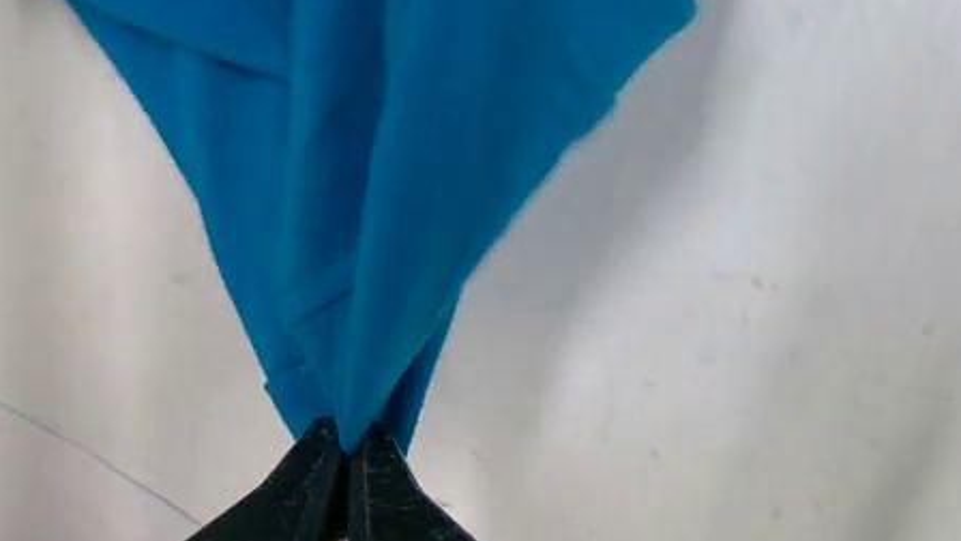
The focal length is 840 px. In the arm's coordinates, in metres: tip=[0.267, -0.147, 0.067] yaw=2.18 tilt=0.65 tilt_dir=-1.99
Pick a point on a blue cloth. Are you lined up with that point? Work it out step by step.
Blue cloth: at (365, 22)
Spot straight below the gripper: (438, 345)
Gap right in the image ≈ -0.013 m
Gap up in the image ≈ 0.070 m
Image right, in the arm's axes = (cos(yaw), sin(yaw)) = (cos(2.18), sin(2.18)) = (-0.572, 0.820)
Image up, in the arm's axes = (-sin(yaw), cos(yaw)) = (-0.820, -0.572)
Move = gap right × image right + gap up × image up = -0.013 × (-0.572, 0.820) + 0.070 × (-0.820, -0.572) = (-0.050, -0.051) m
Target = tip + move = (0.267, -0.147) + (-0.050, -0.051) = (0.217, -0.198) m
Length of the move = √((-0.050)² + (-0.051)²) = 0.071 m
Lined up (within 0.02 m)? 0.071 ≥ 0.02, so no
